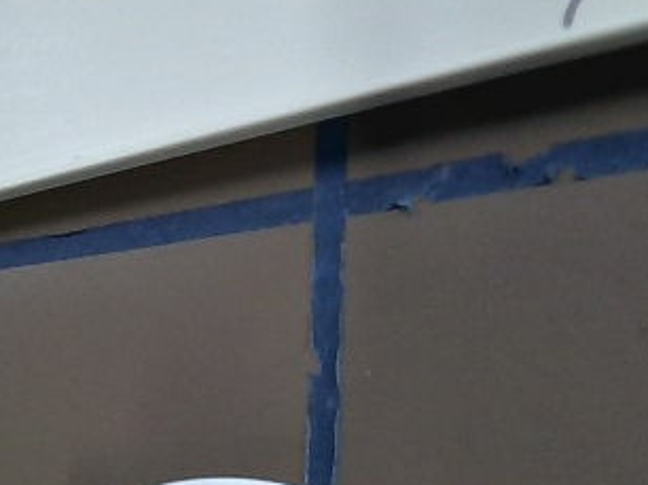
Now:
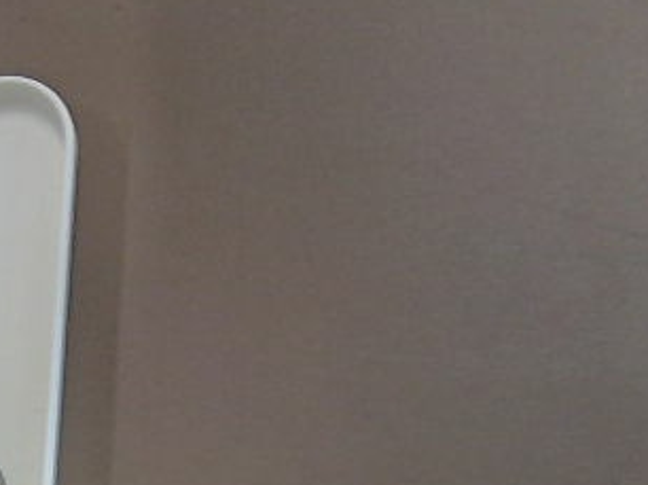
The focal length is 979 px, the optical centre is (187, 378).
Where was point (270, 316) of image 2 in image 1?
out of view
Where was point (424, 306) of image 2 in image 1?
out of view
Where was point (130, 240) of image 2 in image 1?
out of view
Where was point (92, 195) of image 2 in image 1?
out of view
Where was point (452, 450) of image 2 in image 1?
out of view
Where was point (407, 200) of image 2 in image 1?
out of view
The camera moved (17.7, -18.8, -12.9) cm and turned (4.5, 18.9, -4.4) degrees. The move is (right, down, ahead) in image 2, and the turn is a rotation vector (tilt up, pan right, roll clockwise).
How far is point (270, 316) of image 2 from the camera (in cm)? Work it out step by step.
Match in image 1: out of view, so can't triangulate
Depth by eye ~ 36.7 cm
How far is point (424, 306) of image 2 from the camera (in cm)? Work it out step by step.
Match in image 1: out of view, so can't triangulate
Depth by eye ~ 35.2 cm
